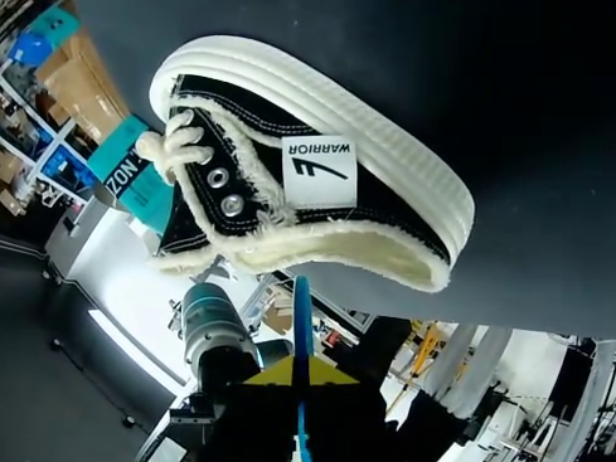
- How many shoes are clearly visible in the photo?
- There is one shoe clearly visible.
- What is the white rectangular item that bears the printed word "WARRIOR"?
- A label
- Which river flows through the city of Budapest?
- The Danube flows through Budapest.
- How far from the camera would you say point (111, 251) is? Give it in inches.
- 103.9 inches
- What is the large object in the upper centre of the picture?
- It is a black shoe with a thick white sole and fluffy cream trim.
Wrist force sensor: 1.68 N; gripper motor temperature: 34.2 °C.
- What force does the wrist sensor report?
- 1.68 N
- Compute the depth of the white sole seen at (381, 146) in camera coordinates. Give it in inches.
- 4.9 inches
